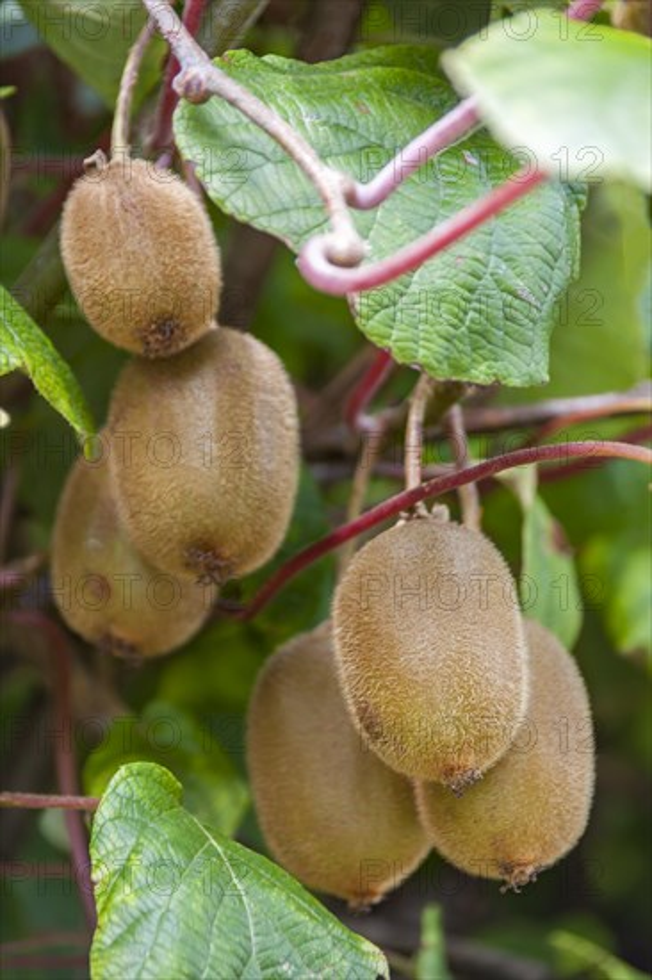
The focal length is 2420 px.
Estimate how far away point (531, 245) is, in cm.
59.2
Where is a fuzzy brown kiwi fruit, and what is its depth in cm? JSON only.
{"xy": [326, 783], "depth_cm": 60.1}
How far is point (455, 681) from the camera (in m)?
0.555
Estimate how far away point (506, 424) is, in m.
0.765
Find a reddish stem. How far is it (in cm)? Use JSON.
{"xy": [66, 749], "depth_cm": 69.4}
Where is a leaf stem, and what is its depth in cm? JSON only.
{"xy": [414, 250], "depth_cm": 48.0}
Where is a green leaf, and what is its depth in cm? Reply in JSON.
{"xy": [360, 136], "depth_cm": 58.7}
